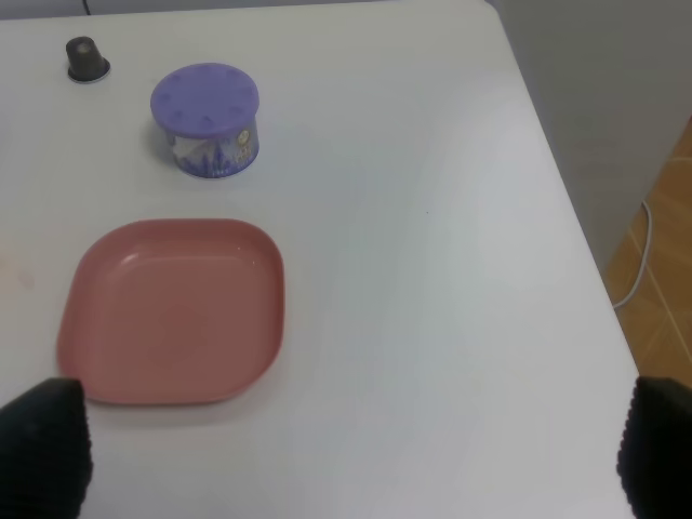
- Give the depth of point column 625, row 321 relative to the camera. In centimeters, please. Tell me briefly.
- Point column 625, row 321 sits about 129.0 cm away.
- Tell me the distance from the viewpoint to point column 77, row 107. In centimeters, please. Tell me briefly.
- About 54.6 cm.
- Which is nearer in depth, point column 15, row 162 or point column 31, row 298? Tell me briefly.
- Point column 31, row 298.
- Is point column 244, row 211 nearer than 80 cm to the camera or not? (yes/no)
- Yes
